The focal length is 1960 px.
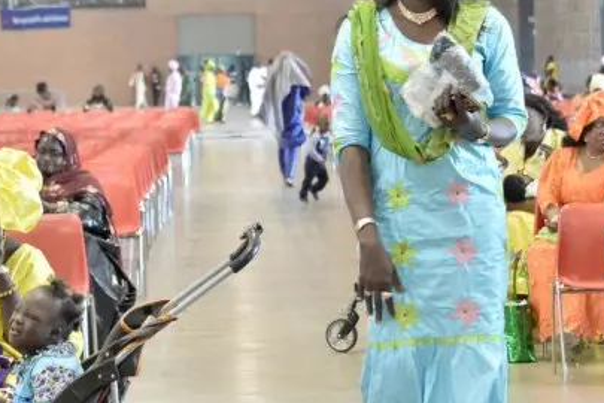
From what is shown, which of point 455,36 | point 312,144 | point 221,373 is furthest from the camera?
point 312,144

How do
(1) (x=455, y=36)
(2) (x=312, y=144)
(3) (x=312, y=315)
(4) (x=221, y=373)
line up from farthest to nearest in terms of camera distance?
(2) (x=312, y=144) > (3) (x=312, y=315) > (4) (x=221, y=373) > (1) (x=455, y=36)

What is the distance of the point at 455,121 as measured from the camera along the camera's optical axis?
489 cm

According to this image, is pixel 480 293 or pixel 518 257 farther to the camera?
pixel 518 257

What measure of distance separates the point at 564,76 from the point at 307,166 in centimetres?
1978

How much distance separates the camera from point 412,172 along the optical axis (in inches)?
199

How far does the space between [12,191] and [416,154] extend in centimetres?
168

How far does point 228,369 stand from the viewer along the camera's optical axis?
10126 mm

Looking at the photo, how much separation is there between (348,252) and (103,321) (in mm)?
7330

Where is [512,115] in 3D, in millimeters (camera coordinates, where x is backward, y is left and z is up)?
(-5161, -556, 227)

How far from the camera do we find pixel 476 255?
16.5 ft

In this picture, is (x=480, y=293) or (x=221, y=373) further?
(x=221, y=373)

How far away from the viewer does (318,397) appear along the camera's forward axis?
9185 millimetres

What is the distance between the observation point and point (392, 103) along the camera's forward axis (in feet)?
16.5

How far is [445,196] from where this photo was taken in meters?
5.03

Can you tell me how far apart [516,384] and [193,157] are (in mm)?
23701

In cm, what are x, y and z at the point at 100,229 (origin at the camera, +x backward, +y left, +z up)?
(-933, 95, -13)

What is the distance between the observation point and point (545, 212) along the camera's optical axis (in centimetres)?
1050

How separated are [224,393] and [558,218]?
1995 millimetres

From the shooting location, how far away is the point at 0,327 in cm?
613

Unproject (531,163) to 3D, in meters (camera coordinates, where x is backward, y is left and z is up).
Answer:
(-11.80, -1.39, 0.23)

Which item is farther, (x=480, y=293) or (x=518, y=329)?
(x=518, y=329)

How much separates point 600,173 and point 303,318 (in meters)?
2.52
